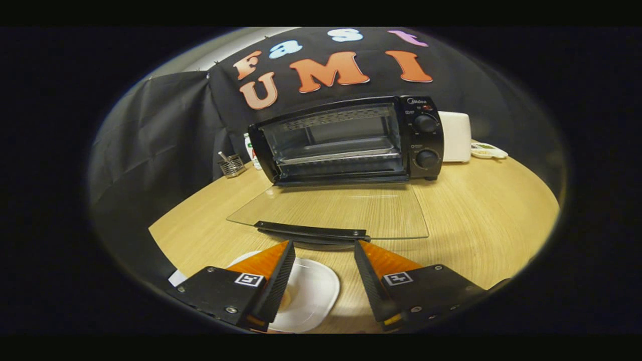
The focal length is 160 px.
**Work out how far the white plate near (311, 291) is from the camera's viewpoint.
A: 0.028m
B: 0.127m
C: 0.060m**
B

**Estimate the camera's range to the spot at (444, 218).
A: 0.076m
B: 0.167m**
B

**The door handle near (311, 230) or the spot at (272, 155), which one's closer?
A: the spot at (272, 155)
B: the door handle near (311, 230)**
B

